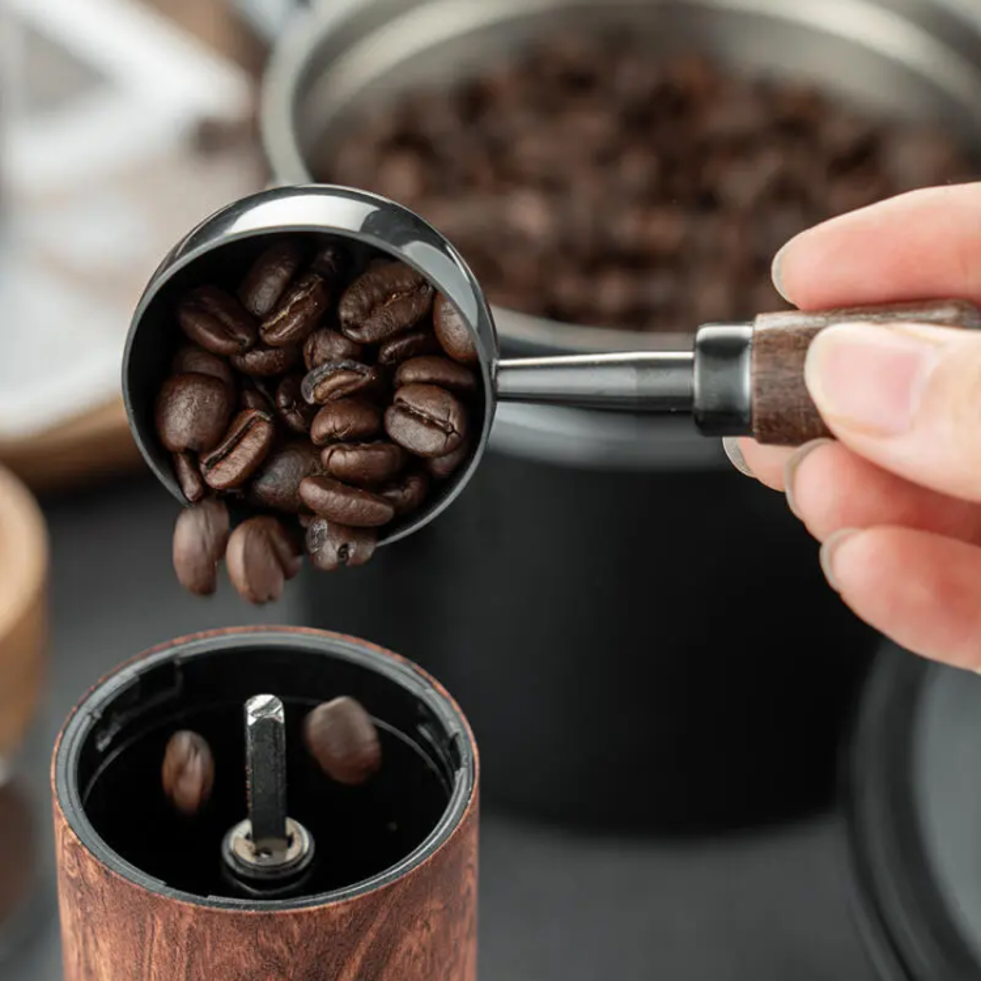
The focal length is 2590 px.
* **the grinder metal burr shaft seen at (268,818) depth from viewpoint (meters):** 0.31
